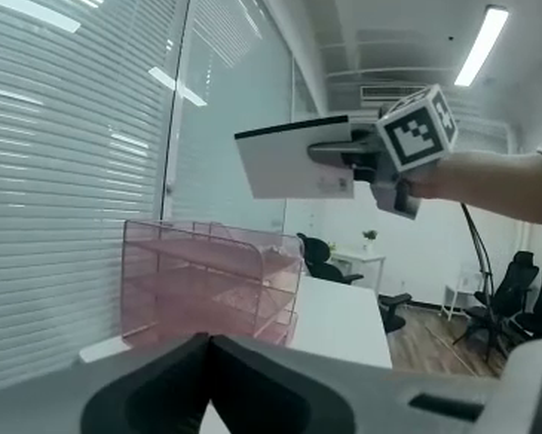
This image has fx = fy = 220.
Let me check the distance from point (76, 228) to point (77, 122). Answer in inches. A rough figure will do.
8 in
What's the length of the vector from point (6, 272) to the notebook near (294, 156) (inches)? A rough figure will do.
20 in
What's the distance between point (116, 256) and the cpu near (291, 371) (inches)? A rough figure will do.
not in frame
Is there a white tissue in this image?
no
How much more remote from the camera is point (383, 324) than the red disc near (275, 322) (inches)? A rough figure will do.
red disc not visible
